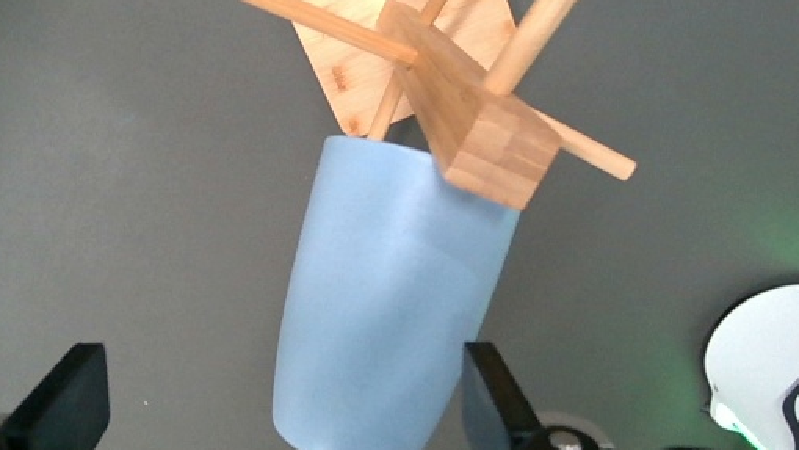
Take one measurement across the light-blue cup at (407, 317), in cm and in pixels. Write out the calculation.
True size ≈ 6.6 cm
Endpoints: (290, 286), (474, 336)
Apparent size = √((474 - 290)² + (336 - 286)²) = 191 px
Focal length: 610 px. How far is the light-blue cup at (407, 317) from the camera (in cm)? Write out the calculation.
Depth = focal length · true size / apparent size = 610 · 6.6 / 191 = 21.1 cm
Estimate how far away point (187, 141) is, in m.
0.53
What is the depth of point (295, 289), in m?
0.22
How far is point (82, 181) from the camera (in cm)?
54.4
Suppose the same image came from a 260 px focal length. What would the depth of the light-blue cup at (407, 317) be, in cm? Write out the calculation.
Depth = focal length · true size / apparent size = 260 · 6.6 / 191 = 9.0 cm
